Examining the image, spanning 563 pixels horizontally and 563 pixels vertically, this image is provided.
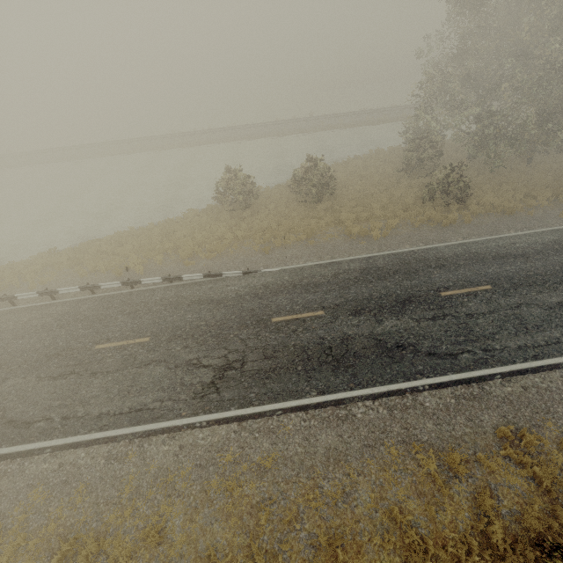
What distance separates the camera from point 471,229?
16.2 m

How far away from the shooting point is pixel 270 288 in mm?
13508

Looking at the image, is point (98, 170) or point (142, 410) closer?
point (142, 410)

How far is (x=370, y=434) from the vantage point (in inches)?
335

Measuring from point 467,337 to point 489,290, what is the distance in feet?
10.0

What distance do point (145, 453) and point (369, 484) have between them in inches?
261

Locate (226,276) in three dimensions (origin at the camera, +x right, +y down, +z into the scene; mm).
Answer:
(-2841, -250, 14547)

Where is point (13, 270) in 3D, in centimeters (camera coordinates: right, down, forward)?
(-1671, -69, 1756)

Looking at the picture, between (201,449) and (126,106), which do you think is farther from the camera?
(126,106)

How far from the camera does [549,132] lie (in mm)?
18828

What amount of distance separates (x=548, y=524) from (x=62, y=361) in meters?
16.1

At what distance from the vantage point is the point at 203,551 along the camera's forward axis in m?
6.88

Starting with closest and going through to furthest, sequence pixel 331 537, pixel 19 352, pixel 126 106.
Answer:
pixel 331 537 < pixel 19 352 < pixel 126 106

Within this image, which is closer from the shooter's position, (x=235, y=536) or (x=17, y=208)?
(x=235, y=536)

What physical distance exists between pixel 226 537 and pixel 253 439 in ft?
7.60

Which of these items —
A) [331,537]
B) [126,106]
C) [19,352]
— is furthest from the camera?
[126,106]

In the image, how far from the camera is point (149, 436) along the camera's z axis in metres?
8.99

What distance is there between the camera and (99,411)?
962cm

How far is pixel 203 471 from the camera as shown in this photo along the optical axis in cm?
817

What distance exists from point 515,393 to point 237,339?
9.65 meters

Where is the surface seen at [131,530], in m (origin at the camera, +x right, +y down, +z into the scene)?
(-3.89, 6.46, 7.29)

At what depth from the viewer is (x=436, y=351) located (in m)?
10.2
